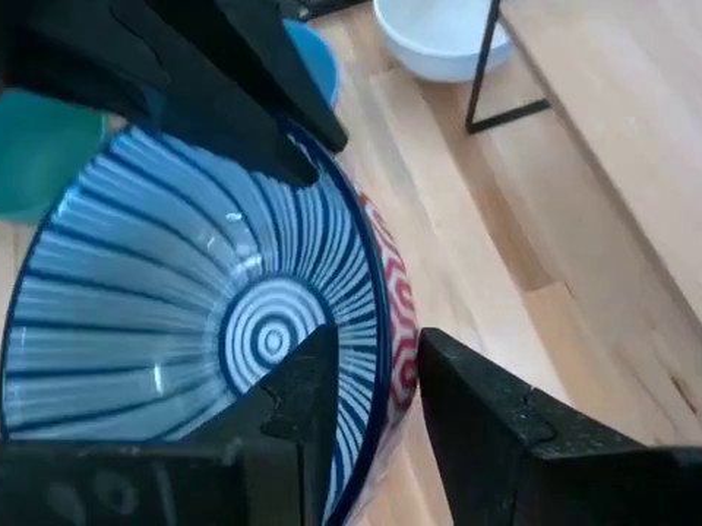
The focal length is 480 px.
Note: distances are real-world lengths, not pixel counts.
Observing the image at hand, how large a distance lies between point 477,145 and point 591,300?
0.569 feet

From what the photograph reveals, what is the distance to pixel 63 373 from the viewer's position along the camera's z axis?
0.505 ft

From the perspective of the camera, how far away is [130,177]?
0.166 meters

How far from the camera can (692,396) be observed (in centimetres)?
37.1

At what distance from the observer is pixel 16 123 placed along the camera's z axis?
1.356 feet

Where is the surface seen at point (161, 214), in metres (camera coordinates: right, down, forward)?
(-0.070, -0.018, 0.171)

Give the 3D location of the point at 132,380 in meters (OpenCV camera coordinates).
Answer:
(-0.078, 0.042, 0.165)

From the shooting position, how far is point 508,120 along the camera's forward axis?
455 millimetres

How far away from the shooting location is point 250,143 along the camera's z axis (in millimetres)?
118

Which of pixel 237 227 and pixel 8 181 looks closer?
pixel 237 227

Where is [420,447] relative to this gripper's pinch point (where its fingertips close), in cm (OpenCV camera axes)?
(4.5, 12.4, 25.3)

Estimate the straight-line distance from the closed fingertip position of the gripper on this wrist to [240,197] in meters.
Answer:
0.085

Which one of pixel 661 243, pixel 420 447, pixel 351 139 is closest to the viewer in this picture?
pixel 661 243

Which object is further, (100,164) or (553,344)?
(553,344)

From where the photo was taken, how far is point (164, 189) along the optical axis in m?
0.169

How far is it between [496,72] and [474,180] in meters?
0.128

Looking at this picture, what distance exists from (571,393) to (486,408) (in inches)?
13.91

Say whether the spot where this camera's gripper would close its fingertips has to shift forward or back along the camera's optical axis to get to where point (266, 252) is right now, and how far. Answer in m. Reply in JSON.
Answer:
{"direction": "forward", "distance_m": 0.061}

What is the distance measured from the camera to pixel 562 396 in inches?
14.71

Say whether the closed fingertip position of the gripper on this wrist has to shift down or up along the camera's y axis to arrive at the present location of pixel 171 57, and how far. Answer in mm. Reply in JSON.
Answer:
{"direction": "up", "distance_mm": 63}

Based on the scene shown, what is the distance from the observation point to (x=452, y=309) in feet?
1.308

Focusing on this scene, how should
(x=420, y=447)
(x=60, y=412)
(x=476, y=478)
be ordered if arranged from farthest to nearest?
(x=420, y=447) → (x=60, y=412) → (x=476, y=478)

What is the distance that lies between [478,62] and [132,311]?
33.3 centimetres

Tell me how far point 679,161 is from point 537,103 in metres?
0.215

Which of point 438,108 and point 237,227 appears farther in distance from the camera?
point 438,108

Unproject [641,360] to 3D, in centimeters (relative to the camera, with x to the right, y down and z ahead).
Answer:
(23.5, 7.9, 38.1)

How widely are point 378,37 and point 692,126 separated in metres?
0.321
